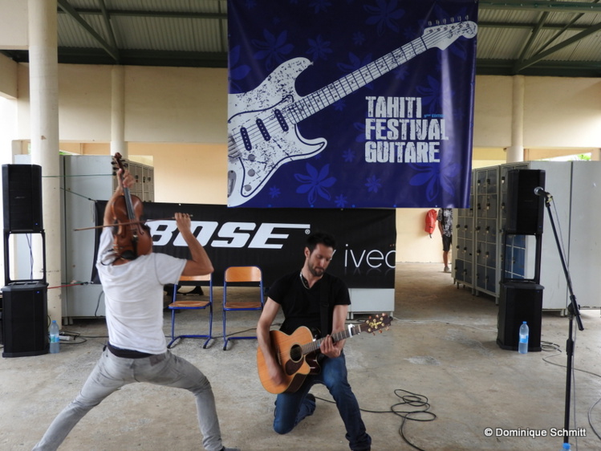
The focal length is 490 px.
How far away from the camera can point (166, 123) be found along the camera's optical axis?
33.3ft

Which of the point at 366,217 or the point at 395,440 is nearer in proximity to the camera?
the point at 395,440

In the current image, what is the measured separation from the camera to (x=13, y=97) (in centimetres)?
966

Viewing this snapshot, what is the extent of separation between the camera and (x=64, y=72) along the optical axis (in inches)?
392

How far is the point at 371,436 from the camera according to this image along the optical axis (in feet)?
12.0

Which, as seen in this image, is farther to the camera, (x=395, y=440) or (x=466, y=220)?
(x=466, y=220)

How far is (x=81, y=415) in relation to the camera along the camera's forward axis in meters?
2.89

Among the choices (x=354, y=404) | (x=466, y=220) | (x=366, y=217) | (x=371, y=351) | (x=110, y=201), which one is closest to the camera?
(x=110, y=201)

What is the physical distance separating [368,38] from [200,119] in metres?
4.71

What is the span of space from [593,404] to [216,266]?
190 inches

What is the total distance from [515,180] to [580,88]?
626 cm

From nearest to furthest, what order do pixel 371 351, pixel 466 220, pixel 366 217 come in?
pixel 371 351 < pixel 366 217 < pixel 466 220

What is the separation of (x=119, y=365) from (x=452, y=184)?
5188 millimetres

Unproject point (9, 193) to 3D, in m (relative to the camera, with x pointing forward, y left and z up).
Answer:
(5.56, 3.29, 0.36)

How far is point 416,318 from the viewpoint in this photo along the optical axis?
751 cm

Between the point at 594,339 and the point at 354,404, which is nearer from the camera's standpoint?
the point at 354,404

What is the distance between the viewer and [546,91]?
10.6 meters

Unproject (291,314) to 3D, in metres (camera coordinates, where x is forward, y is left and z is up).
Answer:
(3.73, 0.07, -0.67)

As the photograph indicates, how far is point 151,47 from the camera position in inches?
396

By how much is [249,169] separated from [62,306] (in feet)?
10.7

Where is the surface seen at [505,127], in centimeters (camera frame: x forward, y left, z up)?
(1055, -439, 209)

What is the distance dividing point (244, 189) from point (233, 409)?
3.22 meters

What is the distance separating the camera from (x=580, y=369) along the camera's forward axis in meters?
5.33
